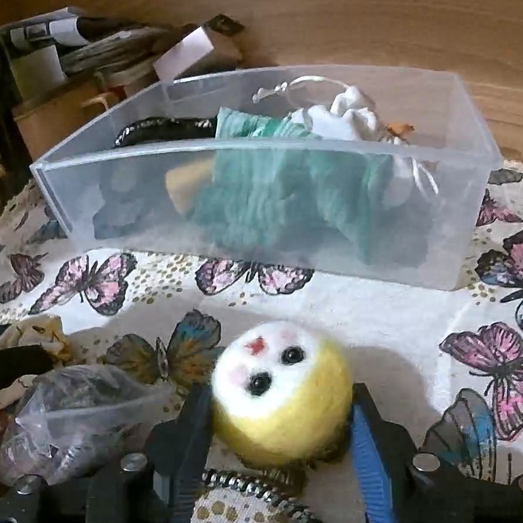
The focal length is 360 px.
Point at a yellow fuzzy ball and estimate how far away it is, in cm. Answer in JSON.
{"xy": [281, 384], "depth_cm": 10.2}
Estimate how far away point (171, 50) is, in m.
0.293
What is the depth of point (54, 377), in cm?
12.1
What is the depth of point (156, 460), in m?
0.077
